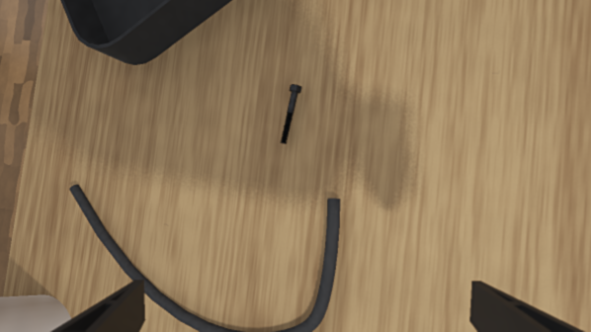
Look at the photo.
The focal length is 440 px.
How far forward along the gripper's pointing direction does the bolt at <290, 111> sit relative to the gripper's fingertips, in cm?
10.6 cm along the approach axis.
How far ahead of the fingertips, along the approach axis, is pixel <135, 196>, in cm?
Around 13.7 cm forward.
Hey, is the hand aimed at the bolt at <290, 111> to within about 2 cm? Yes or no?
No.
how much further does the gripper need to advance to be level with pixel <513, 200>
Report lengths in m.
About 0.062 m.
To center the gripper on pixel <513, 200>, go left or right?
right
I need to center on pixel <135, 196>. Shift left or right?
Pixel <135, 196>? left.
